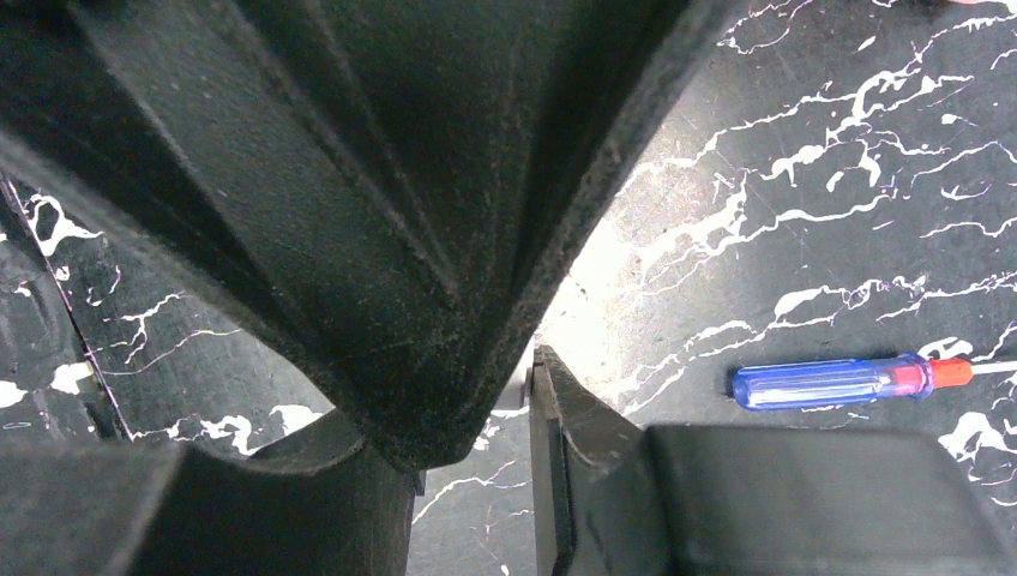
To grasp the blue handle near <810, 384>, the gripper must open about 2.2 centimeters.
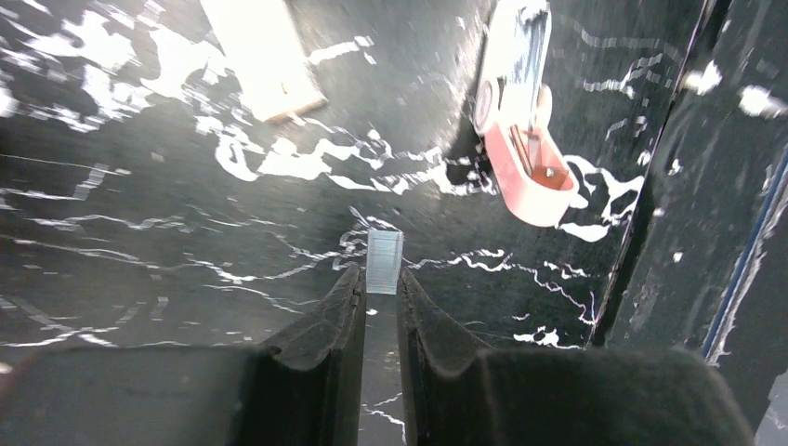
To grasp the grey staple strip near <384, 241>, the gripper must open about 1.4 centimeters.
